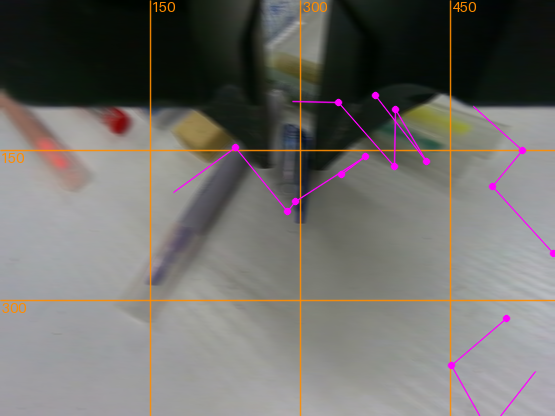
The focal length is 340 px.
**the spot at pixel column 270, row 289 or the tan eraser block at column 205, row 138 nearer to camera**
The spot at pixel column 270, row 289

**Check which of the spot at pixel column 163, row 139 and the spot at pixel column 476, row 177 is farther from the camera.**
The spot at pixel column 163, row 139

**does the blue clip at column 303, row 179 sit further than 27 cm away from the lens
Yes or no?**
No

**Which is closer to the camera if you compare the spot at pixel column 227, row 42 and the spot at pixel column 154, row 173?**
The spot at pixel column 227, row 42

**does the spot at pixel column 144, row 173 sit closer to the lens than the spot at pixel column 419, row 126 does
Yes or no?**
No

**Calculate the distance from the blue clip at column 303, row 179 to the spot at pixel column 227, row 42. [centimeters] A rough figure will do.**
9 cm

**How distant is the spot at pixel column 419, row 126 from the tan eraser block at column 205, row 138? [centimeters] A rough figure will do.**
9 cm

